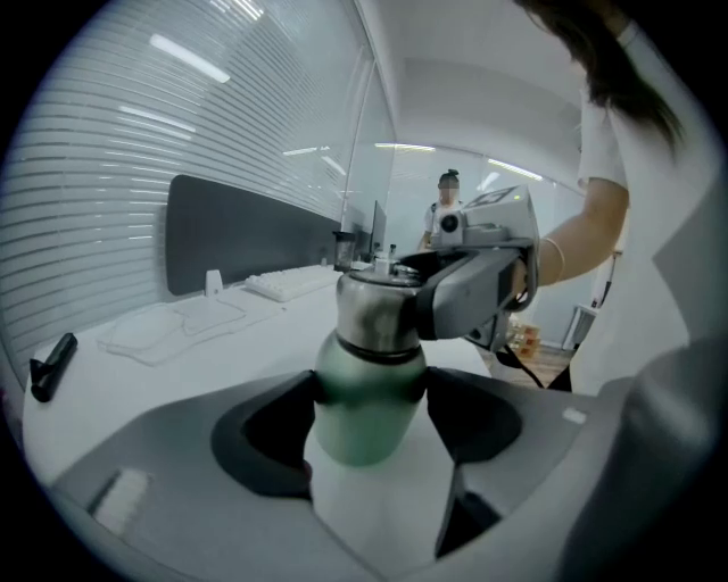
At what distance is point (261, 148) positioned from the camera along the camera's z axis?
1.155ft

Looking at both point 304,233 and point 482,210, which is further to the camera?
point 304,233

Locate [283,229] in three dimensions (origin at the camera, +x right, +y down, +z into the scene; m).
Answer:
(-0.258, -0.195, 0.495)

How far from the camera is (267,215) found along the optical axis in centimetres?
41.8

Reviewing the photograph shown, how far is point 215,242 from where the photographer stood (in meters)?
0.296

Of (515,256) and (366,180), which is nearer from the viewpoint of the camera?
(515,256)

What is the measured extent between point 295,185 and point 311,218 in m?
0.136

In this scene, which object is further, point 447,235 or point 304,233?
point 304,233

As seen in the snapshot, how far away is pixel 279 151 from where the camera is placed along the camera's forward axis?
413 mm

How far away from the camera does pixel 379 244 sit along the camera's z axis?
56.18 inches

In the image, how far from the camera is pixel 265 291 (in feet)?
1.184

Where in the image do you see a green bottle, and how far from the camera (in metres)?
[367, 398], 0.083 metres

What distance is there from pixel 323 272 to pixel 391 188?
1.814 meters

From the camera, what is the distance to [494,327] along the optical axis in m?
0.129

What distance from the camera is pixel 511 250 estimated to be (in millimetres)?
96

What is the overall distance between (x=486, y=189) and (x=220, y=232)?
2.539 metres

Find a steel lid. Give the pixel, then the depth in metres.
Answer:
(377, 309), 0.084 metres

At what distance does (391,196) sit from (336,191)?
135.8cm

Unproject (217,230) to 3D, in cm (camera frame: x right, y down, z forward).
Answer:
(-32.1, -13.1, 29.3)
